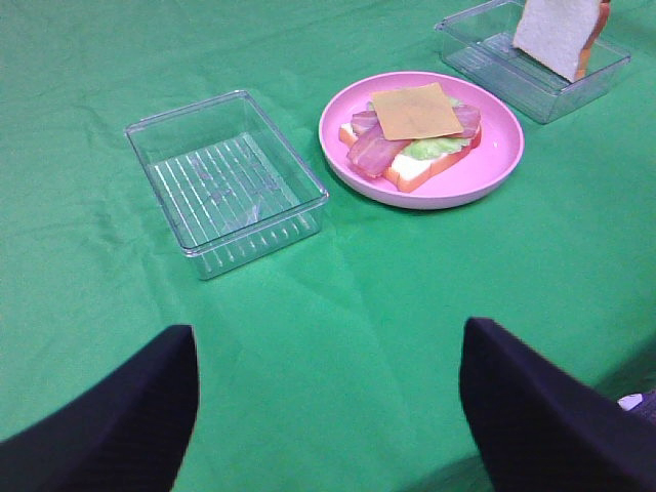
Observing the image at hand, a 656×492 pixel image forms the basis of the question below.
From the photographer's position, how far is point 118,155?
554mm

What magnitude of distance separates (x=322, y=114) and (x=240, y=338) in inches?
10.31

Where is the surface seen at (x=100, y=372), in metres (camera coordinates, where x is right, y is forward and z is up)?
(-0.170, 0.386, -0.113)

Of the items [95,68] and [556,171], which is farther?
[95,68]

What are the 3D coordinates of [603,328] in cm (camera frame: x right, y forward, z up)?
(22.2, 40.8, -8.4)

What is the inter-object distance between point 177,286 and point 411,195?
8.80 inches

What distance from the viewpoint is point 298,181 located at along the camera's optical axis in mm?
499

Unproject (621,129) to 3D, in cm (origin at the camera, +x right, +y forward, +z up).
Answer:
(33.3, 57.5, 10.6)

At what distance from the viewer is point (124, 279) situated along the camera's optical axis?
443 millimetres

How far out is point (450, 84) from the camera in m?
0.59

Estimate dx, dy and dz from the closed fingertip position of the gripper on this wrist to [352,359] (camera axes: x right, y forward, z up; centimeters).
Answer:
(2.0, 26.9, -7.3)

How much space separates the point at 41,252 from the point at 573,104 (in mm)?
580

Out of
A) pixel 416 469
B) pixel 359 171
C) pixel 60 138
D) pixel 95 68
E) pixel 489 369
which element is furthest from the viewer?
pixel 95 68

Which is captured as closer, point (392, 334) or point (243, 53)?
point (392, 334)

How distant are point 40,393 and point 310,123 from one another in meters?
0.38

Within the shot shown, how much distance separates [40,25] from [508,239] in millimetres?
725

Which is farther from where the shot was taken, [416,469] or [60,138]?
[60,138]

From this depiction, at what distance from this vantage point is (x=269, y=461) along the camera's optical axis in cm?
34.1

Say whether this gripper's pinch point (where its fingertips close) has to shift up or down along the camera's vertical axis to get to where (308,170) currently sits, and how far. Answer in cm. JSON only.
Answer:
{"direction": "up", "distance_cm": 8.1}

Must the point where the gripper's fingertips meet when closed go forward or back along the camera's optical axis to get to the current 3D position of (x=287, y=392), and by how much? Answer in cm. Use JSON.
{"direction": "forward", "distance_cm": 25.2}

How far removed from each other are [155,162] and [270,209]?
0.484 feet

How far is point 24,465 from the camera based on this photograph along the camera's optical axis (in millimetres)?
65

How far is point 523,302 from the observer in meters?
0.42

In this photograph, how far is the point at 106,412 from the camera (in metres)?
0.08

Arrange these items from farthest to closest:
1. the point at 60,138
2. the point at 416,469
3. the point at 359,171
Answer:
the point at 60,138
the point at 359,171
the point at 416,469

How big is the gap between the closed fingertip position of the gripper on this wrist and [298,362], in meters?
0.28

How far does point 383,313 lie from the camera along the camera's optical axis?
16.41 inches
